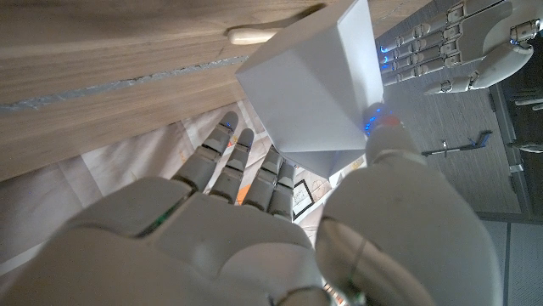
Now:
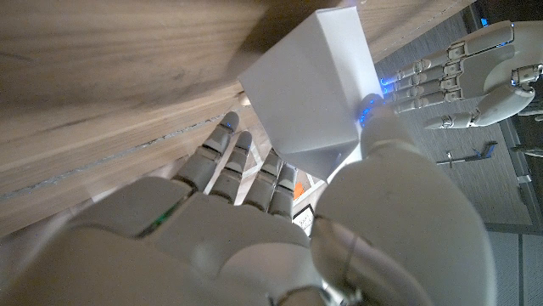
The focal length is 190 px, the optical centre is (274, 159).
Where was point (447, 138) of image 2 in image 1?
[443, 128]
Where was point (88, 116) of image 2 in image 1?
[55, 0]
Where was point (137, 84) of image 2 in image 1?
out of view
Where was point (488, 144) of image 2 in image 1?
[483, 133]
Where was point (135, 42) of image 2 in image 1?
out of view
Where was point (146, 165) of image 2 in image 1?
[134, 121]
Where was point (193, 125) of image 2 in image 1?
[181, 68]
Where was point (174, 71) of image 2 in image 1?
out of view
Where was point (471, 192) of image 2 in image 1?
[464, 181]
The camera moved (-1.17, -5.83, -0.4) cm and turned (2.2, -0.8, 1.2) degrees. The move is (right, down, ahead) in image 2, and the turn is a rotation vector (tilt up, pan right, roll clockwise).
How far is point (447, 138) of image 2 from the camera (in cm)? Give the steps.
Match in image 1: (443, 128)
Lens distortion: small
Corrected for the turn = (443, 128) rotated by (-2.2, 0.8, -1.2) degrees = (446, 132)
Shift in y = 132 - 138 = -6 px, too small to triangulate
Depth by eye: about 160.7 cm
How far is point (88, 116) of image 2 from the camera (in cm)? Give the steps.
Match in image 1: (55, 0)
Lens distortion: small, but non-square pixels can throw off triangulation
Depth by eye: about 13.1 cm
